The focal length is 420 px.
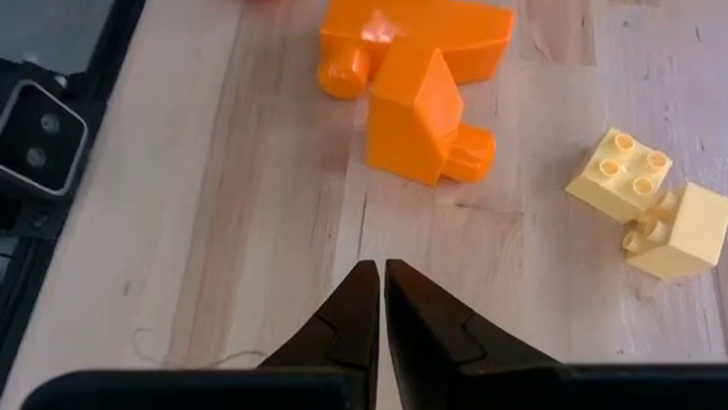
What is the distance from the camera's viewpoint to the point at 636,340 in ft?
0.63

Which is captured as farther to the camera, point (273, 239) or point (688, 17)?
point (688, 17)

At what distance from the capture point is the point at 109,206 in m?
0.21

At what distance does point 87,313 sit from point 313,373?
0.21 meters

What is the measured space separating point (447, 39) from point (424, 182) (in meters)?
0.07

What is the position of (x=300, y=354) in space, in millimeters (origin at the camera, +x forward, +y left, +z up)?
(60, 9, -22)

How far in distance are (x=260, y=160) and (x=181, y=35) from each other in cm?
10.1

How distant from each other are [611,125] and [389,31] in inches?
5.07

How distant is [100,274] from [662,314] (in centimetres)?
26.5

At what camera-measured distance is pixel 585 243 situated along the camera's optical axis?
207 millimetres

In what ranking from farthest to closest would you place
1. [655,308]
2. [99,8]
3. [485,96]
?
[99,8] > [485,96] > [655,308]

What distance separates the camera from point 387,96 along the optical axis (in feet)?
0.54

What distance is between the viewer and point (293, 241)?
0.21 m

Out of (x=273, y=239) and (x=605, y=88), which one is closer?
(x=273, y=239)

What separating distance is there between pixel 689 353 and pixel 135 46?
1.082 feet

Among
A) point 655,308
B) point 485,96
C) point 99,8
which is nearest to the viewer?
point 655,308

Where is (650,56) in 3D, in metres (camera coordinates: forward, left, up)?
(0.246, -0.164, 0.085)

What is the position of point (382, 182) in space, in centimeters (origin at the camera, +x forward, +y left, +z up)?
(21.8, -0.9, 1.2)

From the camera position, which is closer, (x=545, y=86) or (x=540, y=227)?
(x=540, y=227)

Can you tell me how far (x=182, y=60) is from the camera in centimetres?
24.5

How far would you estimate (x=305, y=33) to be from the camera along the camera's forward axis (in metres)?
0.25

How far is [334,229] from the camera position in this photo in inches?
8.24

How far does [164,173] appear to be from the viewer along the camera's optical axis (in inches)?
8.64
